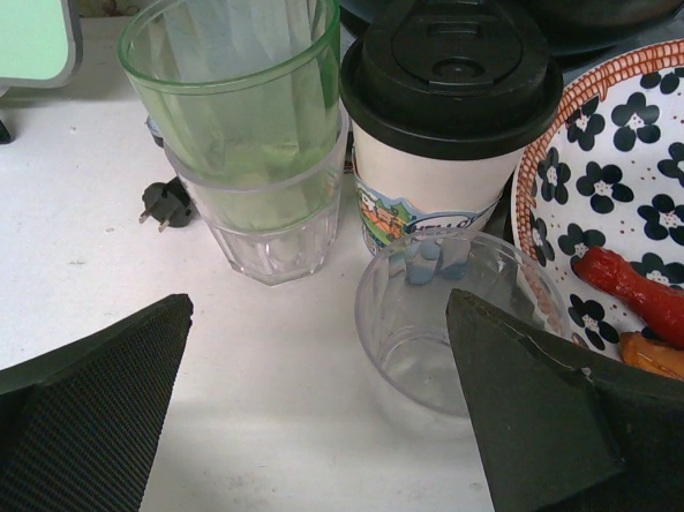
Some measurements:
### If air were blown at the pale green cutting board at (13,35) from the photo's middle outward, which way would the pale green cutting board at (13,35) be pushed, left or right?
left

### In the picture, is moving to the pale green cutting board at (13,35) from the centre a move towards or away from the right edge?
away from

